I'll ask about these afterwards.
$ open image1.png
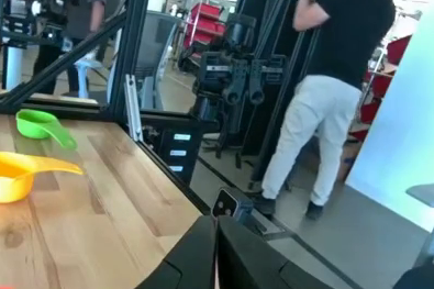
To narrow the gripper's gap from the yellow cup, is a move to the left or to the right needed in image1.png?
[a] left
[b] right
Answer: [a]
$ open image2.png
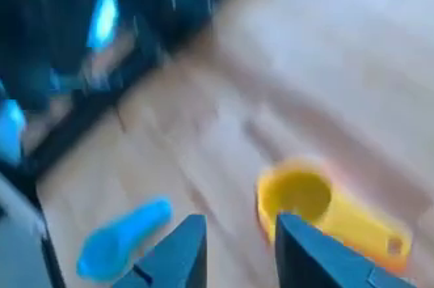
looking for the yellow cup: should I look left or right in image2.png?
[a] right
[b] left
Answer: [a]
